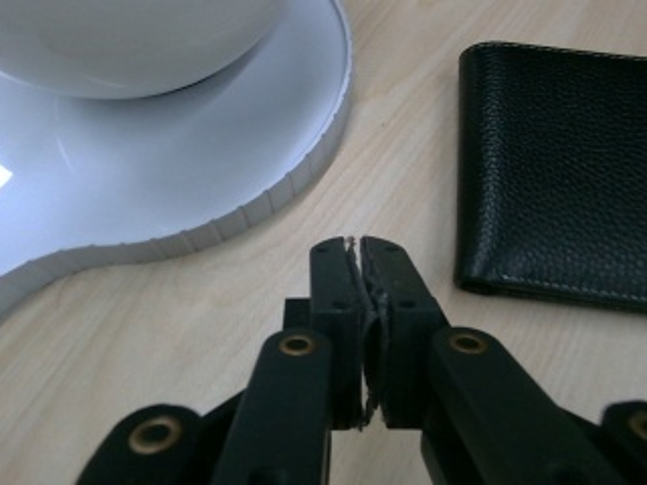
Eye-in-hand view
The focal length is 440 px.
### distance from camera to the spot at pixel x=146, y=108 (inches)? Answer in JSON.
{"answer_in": 6.6}

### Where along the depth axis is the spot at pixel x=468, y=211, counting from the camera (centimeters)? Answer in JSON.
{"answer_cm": 14.3}

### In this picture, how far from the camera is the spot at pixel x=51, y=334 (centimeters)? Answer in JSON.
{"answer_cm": 14.6}

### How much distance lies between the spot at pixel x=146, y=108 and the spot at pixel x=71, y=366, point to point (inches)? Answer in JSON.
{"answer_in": 3.8}

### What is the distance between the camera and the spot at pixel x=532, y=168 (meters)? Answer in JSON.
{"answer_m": 0.145}

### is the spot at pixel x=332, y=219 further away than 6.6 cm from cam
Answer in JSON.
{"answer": true}

